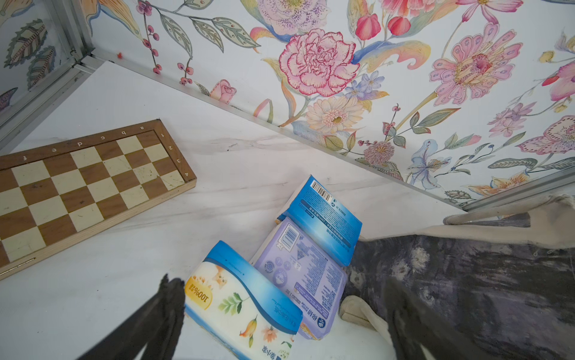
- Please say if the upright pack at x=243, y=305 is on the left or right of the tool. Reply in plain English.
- In the photo, the upright pack at x=243, y=305 is found to the left of the gripper.
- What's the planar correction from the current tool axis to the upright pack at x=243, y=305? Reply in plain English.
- To line the gripper up with the upright pack at x=243, y=305 in its own frame, it should move 45 millimetres left and 126 millimetres down.
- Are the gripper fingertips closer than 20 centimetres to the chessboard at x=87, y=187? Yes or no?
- no
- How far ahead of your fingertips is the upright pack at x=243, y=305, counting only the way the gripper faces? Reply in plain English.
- The approach depth from the fingertips to the upright pack at x=243, y=305 is about 72 millimetres.
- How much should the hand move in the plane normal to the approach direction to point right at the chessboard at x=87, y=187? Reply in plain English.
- In the gripper frame, pointing the fingers straight at the chessboard at x=87, y=187 calls for a shift of 249 millimetres left and 39 millimetres down.
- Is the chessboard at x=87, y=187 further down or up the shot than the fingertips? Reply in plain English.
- In the shot, the chessboard at x=87, y=187 appears further up.
